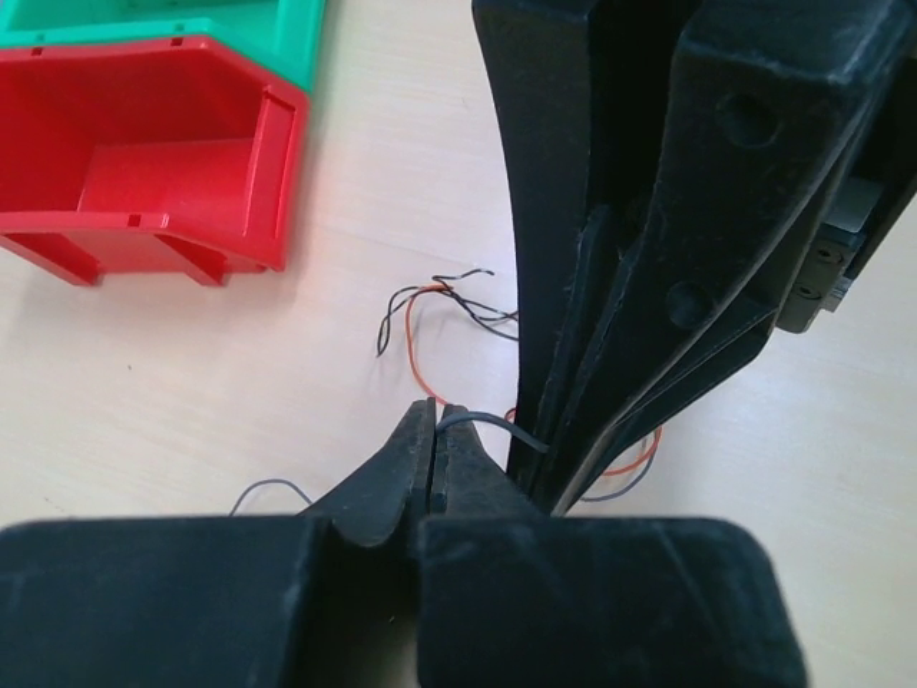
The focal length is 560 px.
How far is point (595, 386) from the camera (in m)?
0.11
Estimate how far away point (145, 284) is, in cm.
36.0
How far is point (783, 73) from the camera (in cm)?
6.2
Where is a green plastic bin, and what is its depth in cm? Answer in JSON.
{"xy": [275, 32], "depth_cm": 34.9}
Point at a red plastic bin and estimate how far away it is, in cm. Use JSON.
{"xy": [151, 154], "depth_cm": 38.7}
